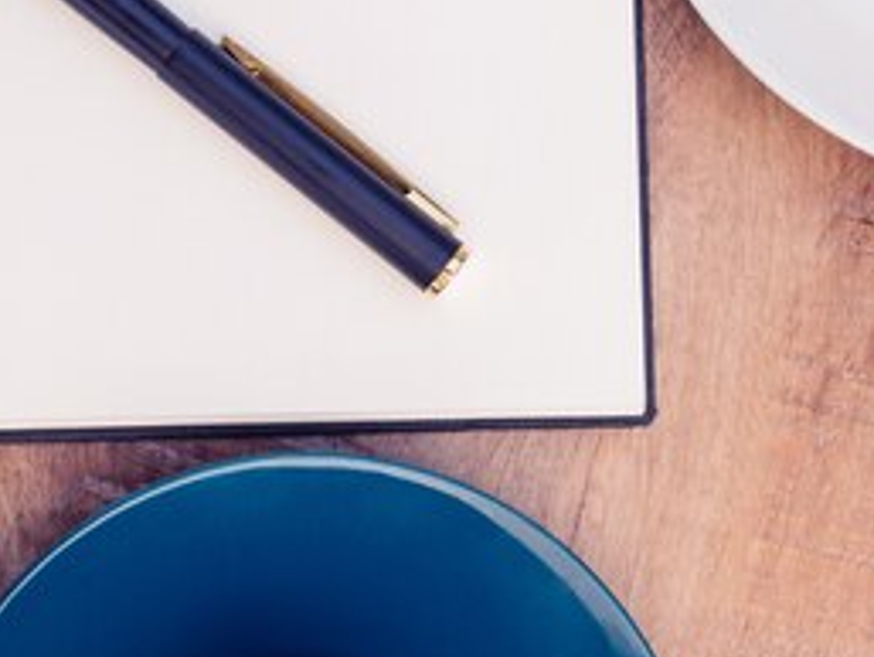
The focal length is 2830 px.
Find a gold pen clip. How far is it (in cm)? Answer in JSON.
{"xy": [338, 134], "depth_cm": 42.5}
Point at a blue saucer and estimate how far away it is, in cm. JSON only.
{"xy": [345, 631], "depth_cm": 42.2}
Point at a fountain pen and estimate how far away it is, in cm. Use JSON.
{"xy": [127, 5], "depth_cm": 42.2}
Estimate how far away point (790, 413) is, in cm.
43.6
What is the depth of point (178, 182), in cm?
42.9
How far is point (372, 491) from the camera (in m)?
0.417
